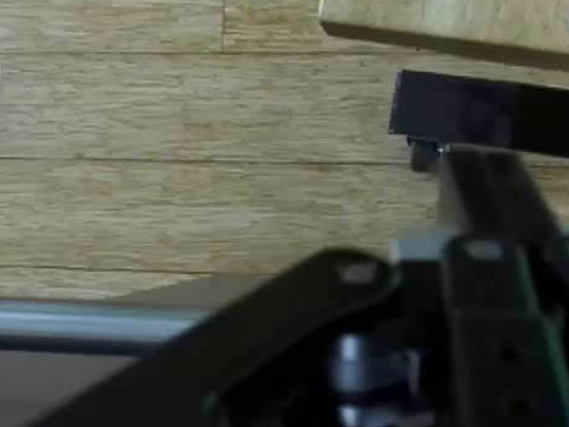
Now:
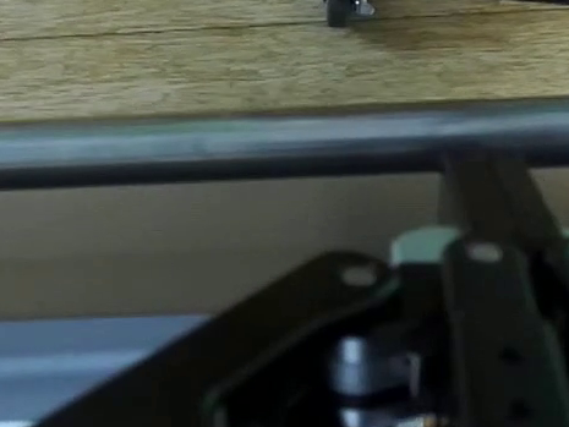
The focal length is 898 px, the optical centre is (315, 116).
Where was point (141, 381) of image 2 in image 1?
on the gripper
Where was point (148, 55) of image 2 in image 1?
[241, 184]
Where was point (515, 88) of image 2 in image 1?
out of view
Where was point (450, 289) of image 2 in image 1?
on the gripper
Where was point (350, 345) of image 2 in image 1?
on the gripper
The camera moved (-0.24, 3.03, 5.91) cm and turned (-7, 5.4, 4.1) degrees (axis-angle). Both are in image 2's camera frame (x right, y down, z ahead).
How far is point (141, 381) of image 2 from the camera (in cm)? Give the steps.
Same point in image 1: it moves with the camera, so can't triangulate
Depth ≈ 9.9 cm
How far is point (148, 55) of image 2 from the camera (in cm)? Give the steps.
Same point in image 1: (241, 184)
Lens distortion: small
Without the rotation = (241, 184) rotated by (7, -5.4, -4.1) degrees = (156, 83)
Parallax in y = 83 - 55 = 28 px
Pixels from centre = 83 - 116 = -33 px
Depth = (focal length · move down - pixels from centre · move ahead) / parallax = (898 · 3.03 - (-33) · 5.91) / 28 = (2720.94 - (-195.03)) / 28 = 2915.97 / 28 = 104.1 cm
